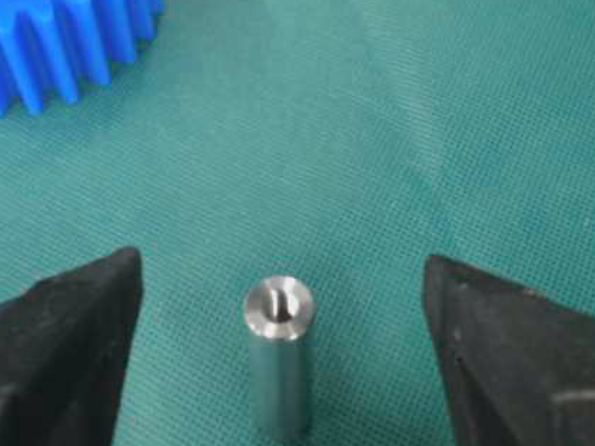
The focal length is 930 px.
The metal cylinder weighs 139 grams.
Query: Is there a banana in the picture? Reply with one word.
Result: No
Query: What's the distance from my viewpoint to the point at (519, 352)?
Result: approximately 0.104 meters
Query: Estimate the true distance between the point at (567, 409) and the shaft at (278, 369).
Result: approximately 0.083 meters
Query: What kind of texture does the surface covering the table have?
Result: A fine woven-looking texture
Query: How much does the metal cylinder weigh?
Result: 139 grams
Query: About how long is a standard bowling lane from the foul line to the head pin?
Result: A standard bowling lane is about 18.3 metres, or 60 feet, from the foul line to the head pin.
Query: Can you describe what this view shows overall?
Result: A shiny metal cylinder with a hole in its end sits on a green textured surface, between two dark, blurry gripper fingers. Part of a blue ridged object is visible in the top left corner.
